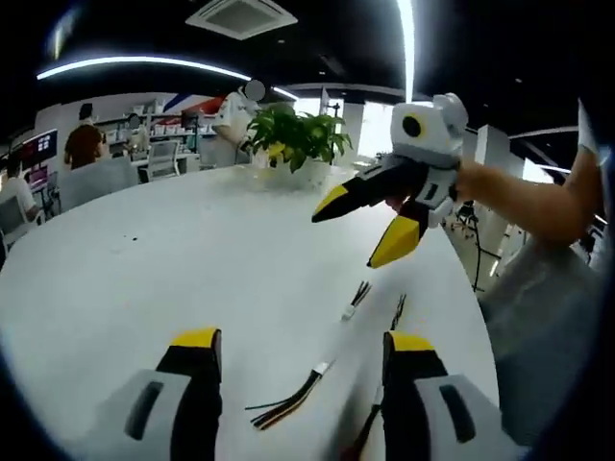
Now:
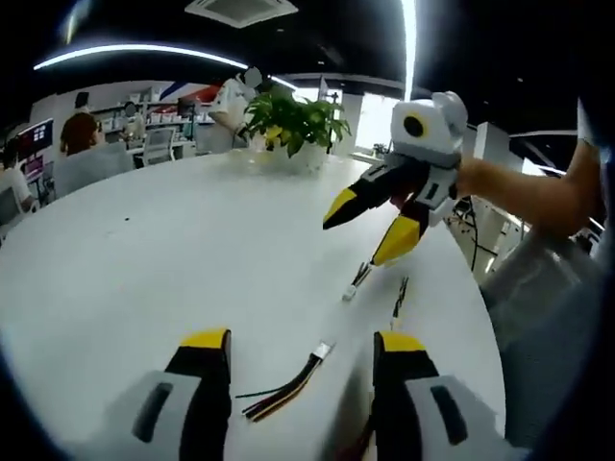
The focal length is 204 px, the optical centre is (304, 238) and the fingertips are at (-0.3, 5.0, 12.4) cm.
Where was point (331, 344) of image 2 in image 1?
[330, 361]
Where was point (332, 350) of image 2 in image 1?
[332, 366]
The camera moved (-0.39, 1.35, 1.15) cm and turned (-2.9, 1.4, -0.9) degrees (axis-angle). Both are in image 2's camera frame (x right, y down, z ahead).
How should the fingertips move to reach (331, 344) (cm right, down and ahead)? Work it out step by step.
In image 1: (330, 361)
Lens distortion: too large to triangulate
Depth ≈ 14.6 cm
Right of the camera ≈ 2.1 cm
Down from the camera ≈ 8.4 cm
Offset = (right, down, depth) - fingertips = (2.1, 8.4, 14.6) - (-0.3, 5.0, 12.4) = (2.4, 3.4, 2.2) cm
Between the fingers? no
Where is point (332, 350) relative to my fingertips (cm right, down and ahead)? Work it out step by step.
In image 1: (332, 366)
Lens distortion: too large to triangulate
Depth ≈ 14.2 cm
Right of the camera ≈ 2.2 cm
Down from the camera ≈ 8.7 cm
Offset = (right, down, depth) - fingertips = (2.2, 8.7, 14.2) - (-0.3, 5.0, 12.4) = (2.5, 3.7, 1.8) cm
Between the fingers? no
